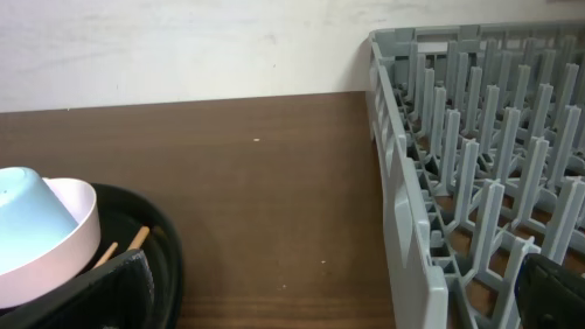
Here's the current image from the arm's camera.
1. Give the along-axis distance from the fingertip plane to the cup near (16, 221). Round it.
0.16 m
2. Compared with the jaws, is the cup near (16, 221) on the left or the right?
left
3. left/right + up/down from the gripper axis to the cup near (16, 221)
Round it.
left by 0.24 m, down by 0.11 m
